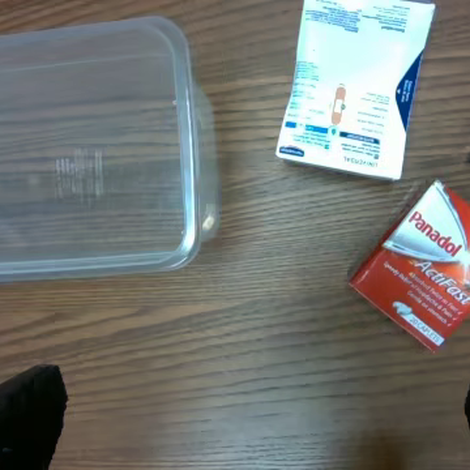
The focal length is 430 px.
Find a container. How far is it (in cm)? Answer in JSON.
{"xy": [50, 122], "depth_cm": 33.3}
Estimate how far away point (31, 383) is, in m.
0.084
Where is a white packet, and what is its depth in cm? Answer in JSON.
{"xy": [360, 34], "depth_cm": 26.1}
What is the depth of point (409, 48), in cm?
25.9
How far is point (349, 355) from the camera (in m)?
0.307
